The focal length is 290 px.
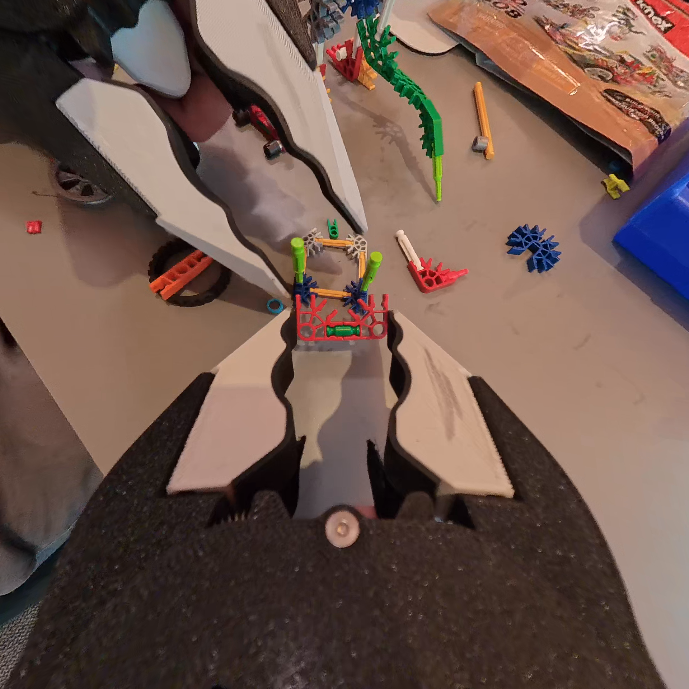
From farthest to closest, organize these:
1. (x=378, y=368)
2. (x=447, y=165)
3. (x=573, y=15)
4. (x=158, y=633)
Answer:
(x=573, y=15) > (x=447, y=165) > (x=378, y=368) > (x=158, y=633)

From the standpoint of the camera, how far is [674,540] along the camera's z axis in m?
0.16

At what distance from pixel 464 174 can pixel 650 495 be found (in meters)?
0.24

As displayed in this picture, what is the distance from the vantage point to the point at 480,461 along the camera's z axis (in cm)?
6.8

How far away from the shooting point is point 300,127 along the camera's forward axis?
0.12 meters

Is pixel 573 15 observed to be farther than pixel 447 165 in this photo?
Yes

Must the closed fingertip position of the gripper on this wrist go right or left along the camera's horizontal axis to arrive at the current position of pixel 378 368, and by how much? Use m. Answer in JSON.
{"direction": "right", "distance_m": 0.020}

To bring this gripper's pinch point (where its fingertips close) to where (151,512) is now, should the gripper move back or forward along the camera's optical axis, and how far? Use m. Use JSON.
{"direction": "back", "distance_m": 0.095}

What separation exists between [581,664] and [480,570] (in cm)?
1.4

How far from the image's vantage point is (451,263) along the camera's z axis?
20.2cm

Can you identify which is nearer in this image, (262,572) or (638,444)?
(262,572)

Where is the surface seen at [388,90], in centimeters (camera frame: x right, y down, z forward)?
(3.8, -21.9, 25.0)

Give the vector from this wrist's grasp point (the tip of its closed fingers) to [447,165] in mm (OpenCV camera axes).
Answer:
(82, -128, 78)

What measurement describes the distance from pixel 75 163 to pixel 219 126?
7.9 cm

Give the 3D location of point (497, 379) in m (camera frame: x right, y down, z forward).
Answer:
(0.095, 0.022, 0.179)

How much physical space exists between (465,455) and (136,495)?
0.07 metres

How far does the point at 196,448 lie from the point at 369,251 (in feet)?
0.54

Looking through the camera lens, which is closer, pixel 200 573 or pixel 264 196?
pixel 200 573

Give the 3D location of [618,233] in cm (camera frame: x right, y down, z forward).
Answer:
(20.8, -8.5, 22.0)

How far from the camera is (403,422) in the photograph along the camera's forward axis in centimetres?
7.7

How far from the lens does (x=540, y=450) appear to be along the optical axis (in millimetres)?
70

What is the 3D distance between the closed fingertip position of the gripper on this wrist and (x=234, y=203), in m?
0.12

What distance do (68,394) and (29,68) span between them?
13.3 centimetres

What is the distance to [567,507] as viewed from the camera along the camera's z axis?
0.06 meters

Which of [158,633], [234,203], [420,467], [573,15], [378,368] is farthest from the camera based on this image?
[573,15]

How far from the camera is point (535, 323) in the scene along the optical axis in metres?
0.20

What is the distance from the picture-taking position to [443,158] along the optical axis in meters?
0.23
